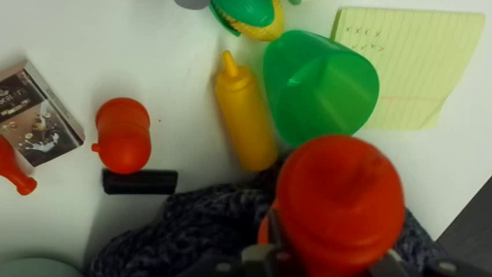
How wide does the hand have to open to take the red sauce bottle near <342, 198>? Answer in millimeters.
38

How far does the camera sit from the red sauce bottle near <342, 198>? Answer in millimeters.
121

